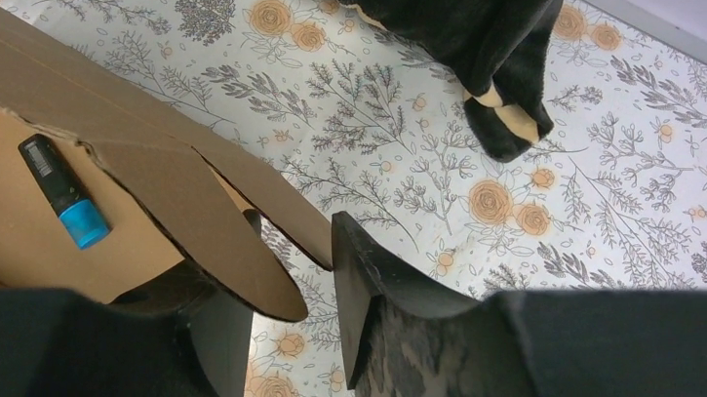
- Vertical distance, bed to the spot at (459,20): 0.087 m.
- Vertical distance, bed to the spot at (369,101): 0.000 m.
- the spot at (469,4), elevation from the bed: 0.105 m.
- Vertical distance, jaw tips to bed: 0.210 m.
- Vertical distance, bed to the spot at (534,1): 0.133 m.
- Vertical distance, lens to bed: 0.360 m.
